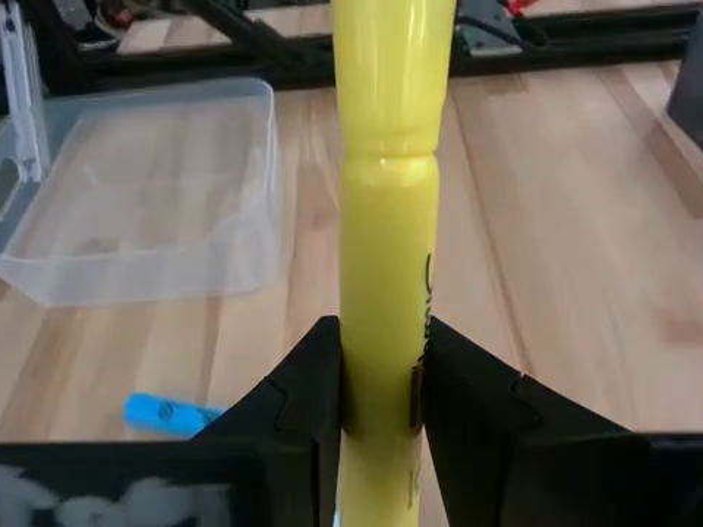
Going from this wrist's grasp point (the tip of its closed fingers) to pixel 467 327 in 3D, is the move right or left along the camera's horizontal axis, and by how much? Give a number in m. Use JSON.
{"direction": "right", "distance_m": 0.063}

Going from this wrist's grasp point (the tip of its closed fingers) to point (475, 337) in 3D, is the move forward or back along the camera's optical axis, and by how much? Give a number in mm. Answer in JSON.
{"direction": "forward", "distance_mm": 180}

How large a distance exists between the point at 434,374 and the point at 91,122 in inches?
19.50

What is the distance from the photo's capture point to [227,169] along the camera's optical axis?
1.334 ft

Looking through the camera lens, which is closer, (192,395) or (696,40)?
(192,395)

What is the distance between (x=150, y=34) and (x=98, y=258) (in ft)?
1.35

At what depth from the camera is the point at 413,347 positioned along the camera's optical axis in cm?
8.6

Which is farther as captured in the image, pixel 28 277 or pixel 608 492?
pixel 28 277

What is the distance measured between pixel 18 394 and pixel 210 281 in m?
0.13

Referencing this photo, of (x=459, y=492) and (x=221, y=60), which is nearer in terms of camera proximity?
(x=459, y=492)

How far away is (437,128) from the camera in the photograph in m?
0.07

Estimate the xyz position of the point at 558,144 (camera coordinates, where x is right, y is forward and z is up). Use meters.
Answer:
(0.171, 0.395, 0.099)

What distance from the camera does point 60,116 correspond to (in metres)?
0.45

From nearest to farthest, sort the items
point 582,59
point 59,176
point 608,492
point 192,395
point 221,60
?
point 608,492 → point 192,395 → point 59,176 → point 582,59 → point 221,60

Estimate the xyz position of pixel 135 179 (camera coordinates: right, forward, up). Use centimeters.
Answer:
(-18.7, 40.7, 7.3)

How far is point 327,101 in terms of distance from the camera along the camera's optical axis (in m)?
0.46

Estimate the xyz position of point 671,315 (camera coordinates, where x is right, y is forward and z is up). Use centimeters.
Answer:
(19.3, 29.0, -3.1)

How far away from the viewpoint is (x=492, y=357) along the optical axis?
84mm

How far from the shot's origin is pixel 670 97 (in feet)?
1.32

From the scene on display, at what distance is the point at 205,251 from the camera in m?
0.29

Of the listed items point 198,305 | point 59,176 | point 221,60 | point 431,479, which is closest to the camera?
point 431,479

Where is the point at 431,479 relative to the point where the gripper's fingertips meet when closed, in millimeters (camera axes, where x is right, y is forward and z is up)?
(32, 134, -92)

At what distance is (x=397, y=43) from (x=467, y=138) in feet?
1.19

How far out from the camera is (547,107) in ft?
1.40

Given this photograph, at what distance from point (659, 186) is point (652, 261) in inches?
3.03

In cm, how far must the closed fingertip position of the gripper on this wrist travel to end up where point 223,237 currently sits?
19.4

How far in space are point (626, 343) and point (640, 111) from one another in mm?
239
